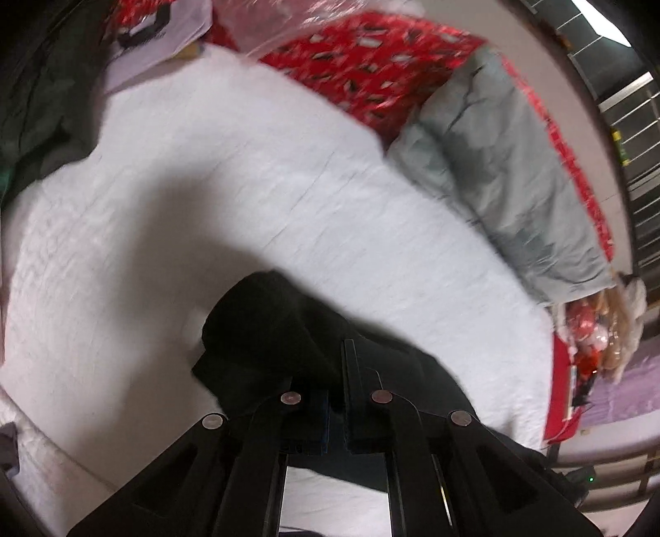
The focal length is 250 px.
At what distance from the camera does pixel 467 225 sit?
42.4 cm

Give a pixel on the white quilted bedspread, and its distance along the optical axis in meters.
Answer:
(206, 198), 0.218 meters

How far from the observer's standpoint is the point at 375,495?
19.8 cm

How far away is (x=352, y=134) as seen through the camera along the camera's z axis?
374 mm

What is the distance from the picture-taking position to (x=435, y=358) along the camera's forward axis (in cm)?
28.0

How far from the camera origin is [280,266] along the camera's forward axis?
232mm

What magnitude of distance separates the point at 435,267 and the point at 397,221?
85 mm

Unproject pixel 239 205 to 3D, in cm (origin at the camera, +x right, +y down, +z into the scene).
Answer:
(-8.7, -7.2, 23.3)

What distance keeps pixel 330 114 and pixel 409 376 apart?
0.40 m

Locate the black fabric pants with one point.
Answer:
[264,351]

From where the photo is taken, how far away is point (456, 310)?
1.097 ft

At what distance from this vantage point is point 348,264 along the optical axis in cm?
26.9

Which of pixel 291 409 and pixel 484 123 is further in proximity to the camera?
pixel 484 123

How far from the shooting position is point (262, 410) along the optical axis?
0.07 meters

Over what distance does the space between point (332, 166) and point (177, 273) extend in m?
0.23

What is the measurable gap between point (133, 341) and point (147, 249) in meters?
0.08

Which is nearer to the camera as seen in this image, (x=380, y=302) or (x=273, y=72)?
(x=380, y=302)

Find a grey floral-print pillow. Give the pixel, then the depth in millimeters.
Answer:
[516, 174], 282 millimeters

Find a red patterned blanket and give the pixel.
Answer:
[371,54]

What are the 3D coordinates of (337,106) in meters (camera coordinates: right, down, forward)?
(0.015, -0.311, 0.386)

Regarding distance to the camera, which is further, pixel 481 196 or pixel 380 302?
pixel 481 196
